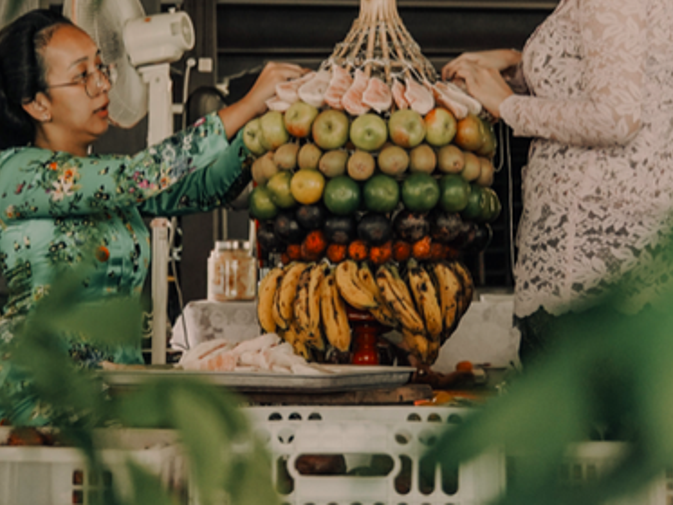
- From the banana bunch at 370,293, how far is the fruit arrangement at 370,161?
- 0.8 ft
- what is distance between the spot at 468,150 and the spot at 643,26
- 1.6 ft
- Tell me how much more distant the fruit arrangement at 370,161 is than the spot at 123,325.
- 5.0 ft
- Of the spot at 643,26 and the spot at 468,150, which has the smaller depth?
- The spot at 643,26
- does the banana bunch at 370,293 sit further than 6 ft away from the lens
(yes/no)
- Yes
- I want to know how far the spot at 311,94 is from the camera.
- 9.3 ft
- How far is it from the spot at 311,94 over to the spot at 123,325?
- 5.1 ft
